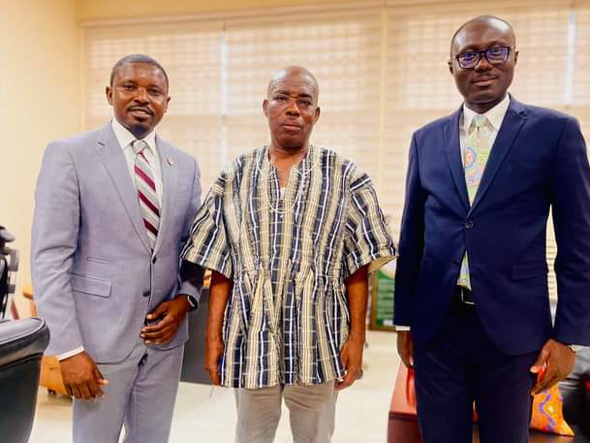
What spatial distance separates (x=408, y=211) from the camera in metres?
1.41

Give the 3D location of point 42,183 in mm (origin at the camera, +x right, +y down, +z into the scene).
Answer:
(-662, -98, 1347)

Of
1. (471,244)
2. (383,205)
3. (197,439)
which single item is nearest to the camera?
(471,244)

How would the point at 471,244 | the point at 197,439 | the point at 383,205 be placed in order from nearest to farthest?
the point at 471,244
the point at 197,439
the point at 383,205

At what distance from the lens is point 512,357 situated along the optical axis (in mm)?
1211

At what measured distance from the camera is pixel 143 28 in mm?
5191

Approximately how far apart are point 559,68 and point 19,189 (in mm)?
4828

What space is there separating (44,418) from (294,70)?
2411 mm

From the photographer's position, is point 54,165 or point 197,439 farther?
point 197,439

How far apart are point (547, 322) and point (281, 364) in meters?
0.68

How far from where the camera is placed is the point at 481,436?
1.29 meters

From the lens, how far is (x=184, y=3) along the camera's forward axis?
505 centimetres

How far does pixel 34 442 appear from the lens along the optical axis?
2453 mm

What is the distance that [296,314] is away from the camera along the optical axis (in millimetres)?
1299

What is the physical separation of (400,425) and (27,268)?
14.0 feet

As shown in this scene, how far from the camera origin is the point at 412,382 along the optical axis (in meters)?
1.85

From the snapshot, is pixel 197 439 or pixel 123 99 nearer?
pixel 123 99

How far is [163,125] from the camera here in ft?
17.1

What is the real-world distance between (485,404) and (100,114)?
16.8 ft

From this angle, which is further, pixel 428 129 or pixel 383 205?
pixel 383 205

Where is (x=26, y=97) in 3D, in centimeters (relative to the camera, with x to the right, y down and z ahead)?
(-243, -112, 469)

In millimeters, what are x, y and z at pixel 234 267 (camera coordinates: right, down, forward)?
(-163, 125, 1378)

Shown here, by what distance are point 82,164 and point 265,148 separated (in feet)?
1.61
